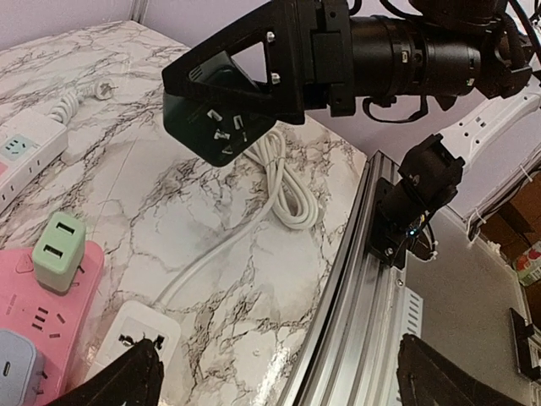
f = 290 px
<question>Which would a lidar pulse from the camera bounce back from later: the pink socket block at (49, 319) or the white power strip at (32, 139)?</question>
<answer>the white power strip</answer>
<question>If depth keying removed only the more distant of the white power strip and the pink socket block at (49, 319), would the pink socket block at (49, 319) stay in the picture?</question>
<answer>yes</answer>
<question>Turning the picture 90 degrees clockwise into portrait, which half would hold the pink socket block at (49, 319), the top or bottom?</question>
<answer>top</answer>
